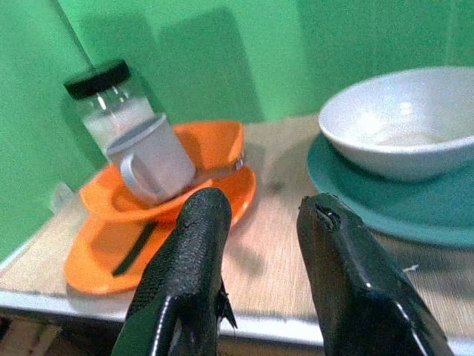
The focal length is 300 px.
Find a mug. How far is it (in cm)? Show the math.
Location: (157, 168)
Edge pixels: (123, 179), (181, 146)
Apparent span = sqrt((181 - 123)^2 + (179 - 146)^2) = 67 px
Real span: about 7.3 cm
Distance from the camera = focal length * real span / apparent span = 300 * 7.3 / 67 = 32.7 cm
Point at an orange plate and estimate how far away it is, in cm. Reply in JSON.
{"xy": [102, 244], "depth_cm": 33.1}
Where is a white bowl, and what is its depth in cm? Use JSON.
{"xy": [402, 125], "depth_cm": 31.4}
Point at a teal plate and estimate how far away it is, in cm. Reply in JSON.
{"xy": [428, 211], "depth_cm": 23.8}
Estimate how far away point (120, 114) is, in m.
0.435
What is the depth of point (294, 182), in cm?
32.7
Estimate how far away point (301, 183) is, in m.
0.320
